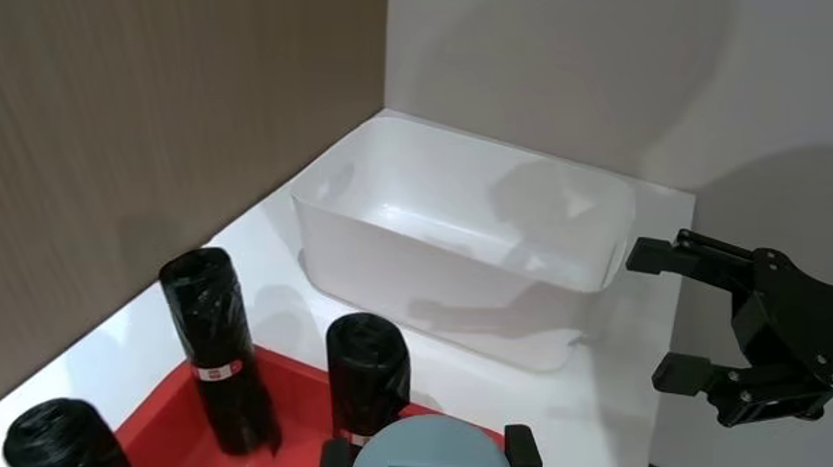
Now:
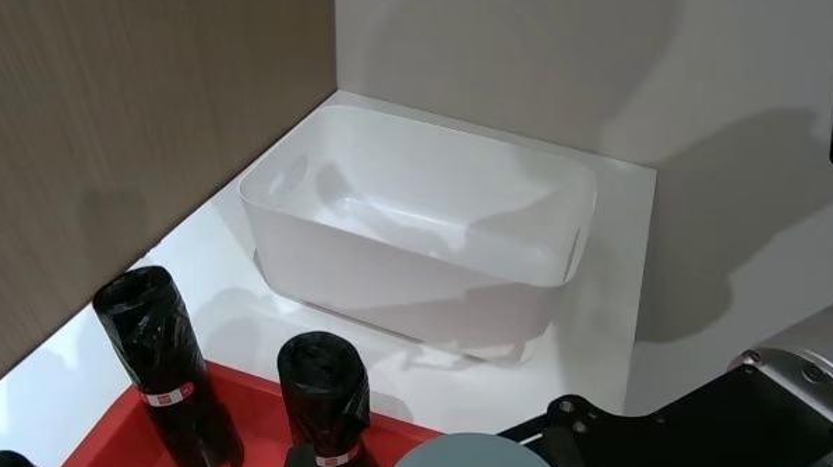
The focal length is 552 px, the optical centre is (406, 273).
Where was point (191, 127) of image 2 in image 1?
[247, 132]
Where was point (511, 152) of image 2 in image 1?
[552, 167]
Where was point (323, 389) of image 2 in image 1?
[368, 364]
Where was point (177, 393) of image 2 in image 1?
[227, 369]
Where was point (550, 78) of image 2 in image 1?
[592, 101]
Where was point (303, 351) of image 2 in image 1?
[350, 330]
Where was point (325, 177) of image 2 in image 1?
[371, 186]
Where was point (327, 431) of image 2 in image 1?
[367, 408]
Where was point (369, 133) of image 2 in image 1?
[414, 144]
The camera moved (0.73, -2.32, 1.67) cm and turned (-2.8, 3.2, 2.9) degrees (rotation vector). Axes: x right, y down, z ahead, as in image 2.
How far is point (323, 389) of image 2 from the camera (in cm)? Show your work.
Match in image 1: (368, 364)
Lens distortion: small
Corrected for the turn = (368, 364) rotated by (2.8, -3.2, -2.9) degrees = (341, 339)
Disparity in y = 339 - 389 = -50 px
Pixels from centre = 339 - 273 = 66 px
Depth = (focal length * move down - pixels from centre * move ahead) / disparity = (552 * (-2.32) - 66 * 1.67) / (-50) = (-1280.64 - 110.22) / (-50) = -1390.86 / (-50) = 27.8 cm
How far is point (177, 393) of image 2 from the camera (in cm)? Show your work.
Match in image 1: (227, 369)
Lens distortion: small
Corrected for the turn = (227, 369) rotated by (2.8, -3.2, -2.9) degrees = (198, 353)
Disparity in y = 353 - 393 = -40 px
Pixels from centre = 353 - 273 = 80 px
Depth = (focal length * move down - pixels from centre * move ahead) / disparity = (552 * (-2.32) - 80 * 1.67) / (-40) = (-1280.64 - 133.6) / (-40) = -1414.24 / (-40) = 35.4 cm
